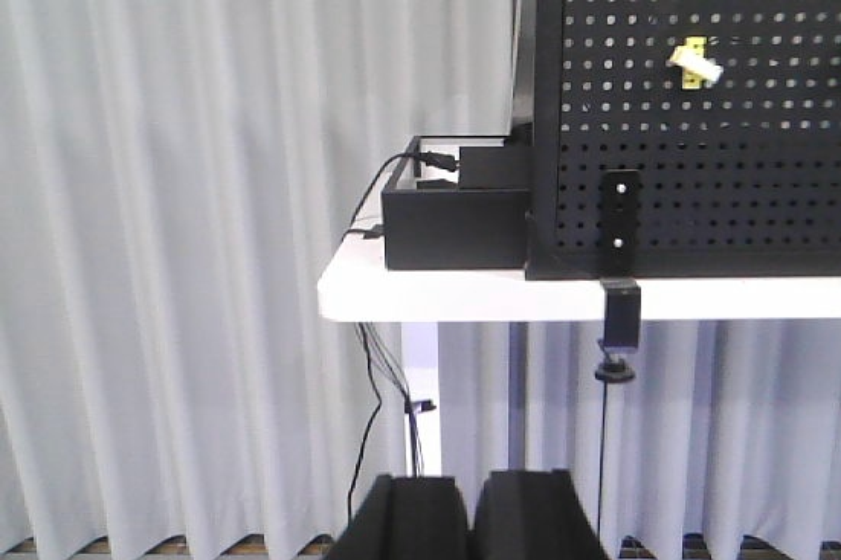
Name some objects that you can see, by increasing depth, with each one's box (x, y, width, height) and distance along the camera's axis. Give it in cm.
1. yellow plastic object: [681, 37, 26, 53]; 58.9 cm
2. black clamp mount: [595, 169, 46, 216]; 62.5 cm
3. black box: [382, 137, 149, 133]; 67.2 cm

